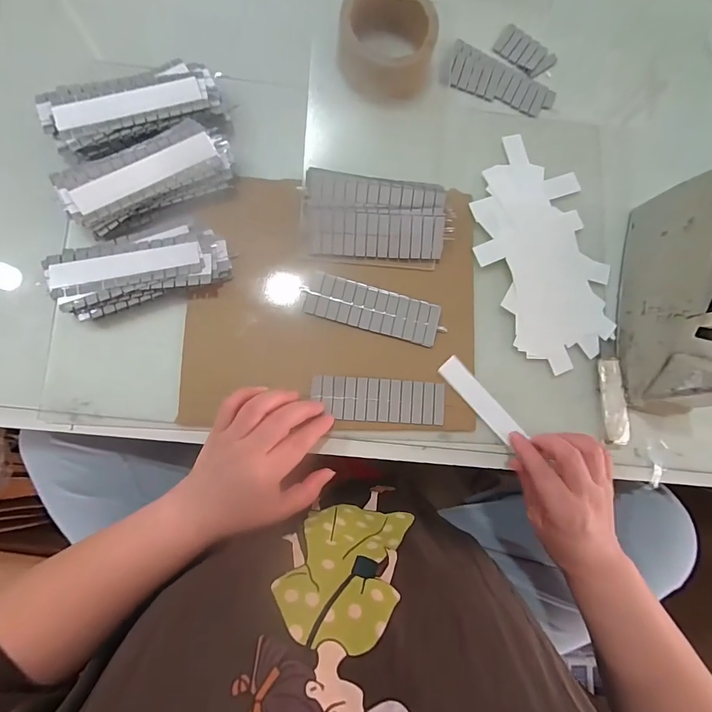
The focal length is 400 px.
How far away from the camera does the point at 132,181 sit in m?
0.349

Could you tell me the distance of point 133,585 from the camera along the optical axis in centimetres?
30.2

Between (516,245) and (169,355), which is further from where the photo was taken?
(516,245)

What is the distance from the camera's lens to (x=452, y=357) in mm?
388

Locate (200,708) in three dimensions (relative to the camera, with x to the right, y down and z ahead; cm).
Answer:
(-7.6, 17.3, 19.8)

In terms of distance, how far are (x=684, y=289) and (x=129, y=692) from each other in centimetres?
49.2

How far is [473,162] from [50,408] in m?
0.462

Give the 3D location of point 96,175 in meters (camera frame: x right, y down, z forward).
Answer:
(-0.222, -0.154, 0.344)

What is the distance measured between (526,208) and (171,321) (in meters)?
0.367

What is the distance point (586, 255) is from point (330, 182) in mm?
272

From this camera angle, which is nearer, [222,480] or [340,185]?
[222,480]

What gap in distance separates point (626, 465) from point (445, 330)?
23.3 cm

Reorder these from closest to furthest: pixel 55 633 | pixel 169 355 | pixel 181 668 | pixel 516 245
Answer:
pixel 181 668 < pixel 55 633 < pixel 169 355 < pixel 516 245

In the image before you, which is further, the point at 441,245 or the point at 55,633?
the point at 441,245

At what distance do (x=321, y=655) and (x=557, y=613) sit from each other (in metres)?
0.346

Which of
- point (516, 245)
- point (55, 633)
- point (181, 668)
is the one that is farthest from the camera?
point (516, 245)

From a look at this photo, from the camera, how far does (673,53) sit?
504mm

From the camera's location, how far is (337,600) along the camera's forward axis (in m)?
0.255

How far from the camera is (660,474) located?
395 mm

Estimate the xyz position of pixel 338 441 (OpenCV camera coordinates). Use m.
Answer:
(-0.017, 0.082, 0.384)

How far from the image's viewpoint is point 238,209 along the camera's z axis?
38.8cm

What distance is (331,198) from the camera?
37.0 centimetres

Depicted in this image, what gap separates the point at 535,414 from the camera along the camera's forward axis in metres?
0.397
